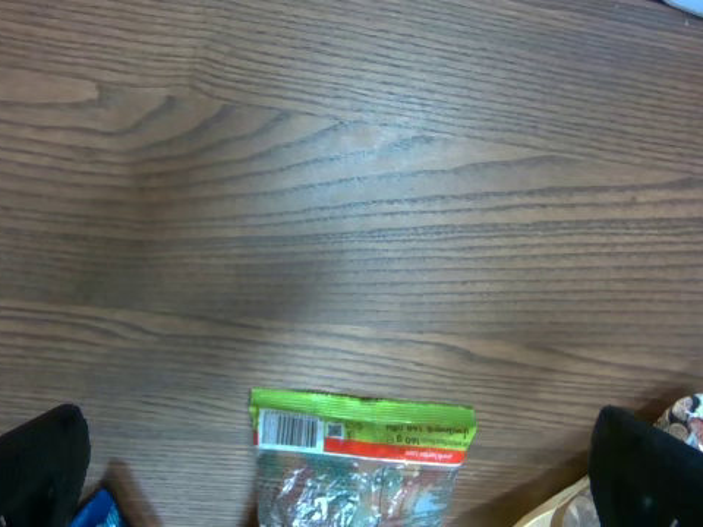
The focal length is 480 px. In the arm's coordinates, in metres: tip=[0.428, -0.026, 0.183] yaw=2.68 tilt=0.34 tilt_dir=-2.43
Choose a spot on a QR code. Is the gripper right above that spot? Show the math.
QR code: at (334, 426)
Going straight down, the gripper lands at: (285, 276)
Offset right in the image ≈ 0.027 m
Offset up in the image ≈ -0.087 m
Image right, in the arm's axes = (cos(yaw), sin(yaw)) = (cos(2.68), sin(2.68)) = (-0.895, 0.445)
Image up, in the arm's axes = (-sin(yaw), cos(yaw)) = (-0.445, -0.895)
Move = offset right * image right + offset up * image up = 0.027 * (-0.895, 0.445) + (-0.087) * (-0.445, -0.895) = (0.015, 0.090) m
Target = tip + move = (0.428, -0.026) + (0.015, 0.090) = (0.443, 0.064) m
Length of the move = sqrt(0.015^2 + 0.090^2) = 0.091 m
Lined up (within 0.02 m)? 0.091 >= 0.02, so no
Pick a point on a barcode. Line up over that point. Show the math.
Barcode: at (289, 431)
Going straight down, the gripper lands at: (285, 276)
Offset right in the image ≈ 0.000 m
Offset up in the image ≈ -0.087 m
Image right, in the arm's axes = (cos(yaw), sin(yaw)) = (cos(2.68), sin(2.68)) = (-0.895, 0.445)
Image up, in the arm's axes = (-sin(yaw), cos(yaw)) = (-0.445, -0.895)
Move = offset right * image right + offset up * image up = 0.000 * (-0.895, 0.445) + (-0.087) * (-0.445, -0.895) = (0.039, 0.078) m
Target = tip + move = (0.428, -0.026) + (0.039, 0.078) = (0.467, 0.052) m
Length of the move = sqrt(0.039^2 + 0.078^2) = 0.087 m
Lined up before the move (within 0.02 m)? 0.087 >= 0.02, so no
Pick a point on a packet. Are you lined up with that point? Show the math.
Packet: at (361, 456)
Going straight down, the gripper lands at: (285, 276)
Offset right in the image ≈ 0.041 m
Offset up in the image ≈ -0.100 m
Image right, in the arm's axes = (cos(yaw), sin(yaw)) = (cos(2.68), sin(2.68)) = (-0.895, 0.445)
Image up, in the arm's axes = (-sin(yaw), cos(yaw)) = (-0.445, -0.895)
Move = offset right * image right + offset up * image up = 0.041 * (-0.895, 0.445) + (-0.100) * (-0.445, -0.895) = (0.008, 0.108) m
Target = tip + move = (0.428, -0.026) + (0.008, 0.108) = (0.436, 0.082) m
Length of the move = sqrt(0.008^2 + 0.108^2) = 0.108 m
Lined up (within 0.02 m)? 0.108 >= 0.02, so no
